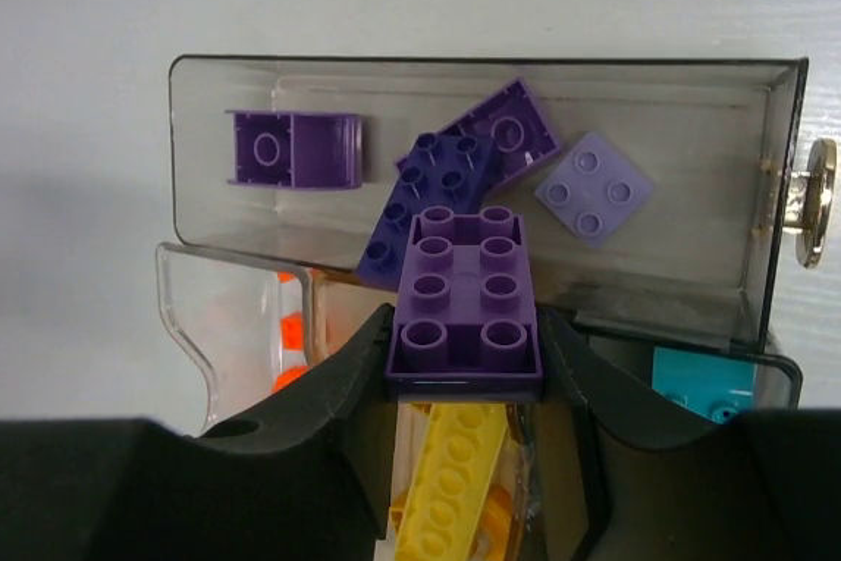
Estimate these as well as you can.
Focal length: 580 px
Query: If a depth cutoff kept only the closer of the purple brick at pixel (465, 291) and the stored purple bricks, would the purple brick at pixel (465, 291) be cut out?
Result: No
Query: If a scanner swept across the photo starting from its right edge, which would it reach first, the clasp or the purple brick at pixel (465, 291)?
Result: The clasp
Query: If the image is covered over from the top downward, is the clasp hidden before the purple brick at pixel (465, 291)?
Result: Yes
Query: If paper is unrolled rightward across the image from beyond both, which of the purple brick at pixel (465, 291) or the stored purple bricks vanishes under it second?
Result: The purple brick
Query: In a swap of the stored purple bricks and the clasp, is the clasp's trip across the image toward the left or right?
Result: Left
